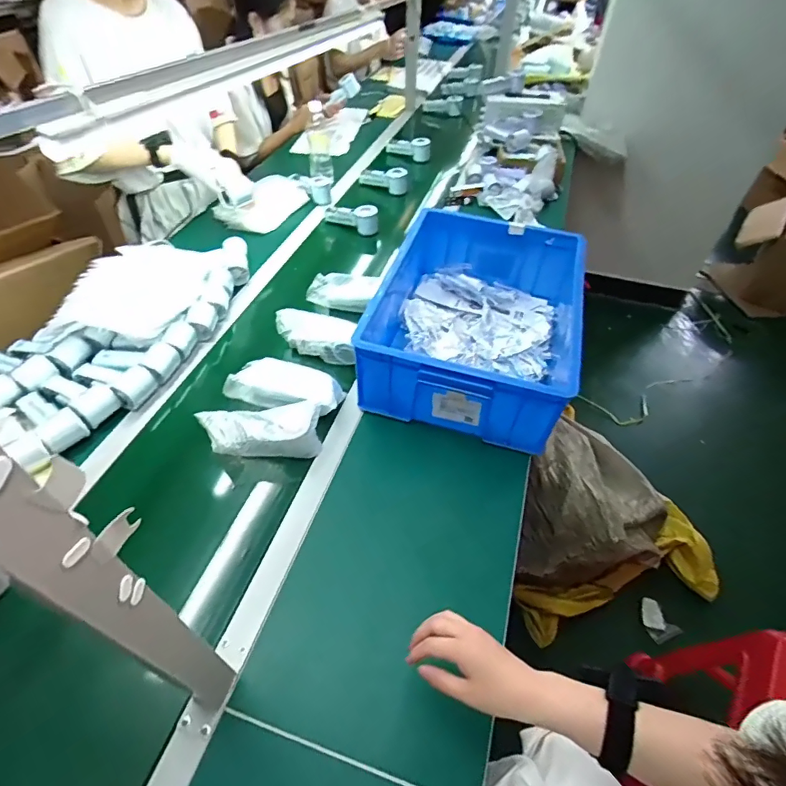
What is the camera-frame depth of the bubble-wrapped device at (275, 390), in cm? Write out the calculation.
Opposite edges: (228, 375), (342, 401)
Actual size across the line of sight ~ 21.1 cm
Size in the image = sqrt((342 - 228)**2 + (401 - 375)**2) = 117 px
Focal length ~ 460 px
Depth = focal length * actual size / size in the image = 460 * 21.1 / 117 = 83.0 cm
